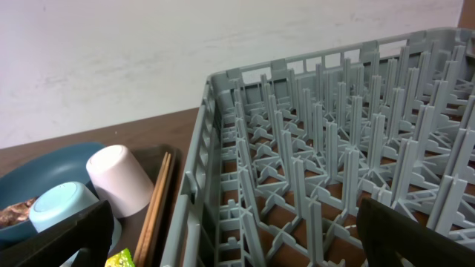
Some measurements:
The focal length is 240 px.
> If the gripper swept sideways toward the light blue cup near [68, 197], which of its sides, right or left, would the gripper reach last, as seen from the camera?
Left
> If an object at the centre and the brown tray near [149, 155] were listed from right to left, would the brown tray near [149, 155] be listed before or after the centre object?
After
